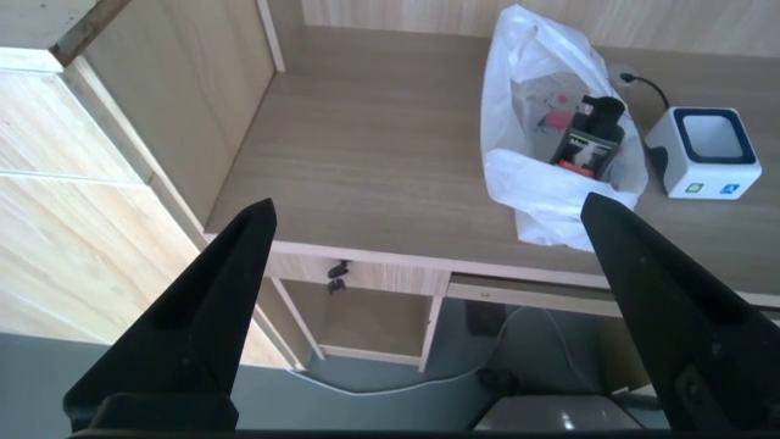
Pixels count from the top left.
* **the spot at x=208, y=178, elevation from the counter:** 3 cm
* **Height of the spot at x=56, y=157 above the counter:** 14 cm
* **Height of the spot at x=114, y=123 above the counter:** 18 cm
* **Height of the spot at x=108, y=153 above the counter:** 15 cm
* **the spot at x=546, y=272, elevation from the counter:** 0 cm
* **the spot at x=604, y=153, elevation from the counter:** 8 cm
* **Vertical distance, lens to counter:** 43 cm
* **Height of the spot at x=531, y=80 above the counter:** 4 cm
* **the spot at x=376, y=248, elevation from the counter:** 0 cm
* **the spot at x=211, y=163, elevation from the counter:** 4 cm
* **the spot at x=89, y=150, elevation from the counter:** 16 cm
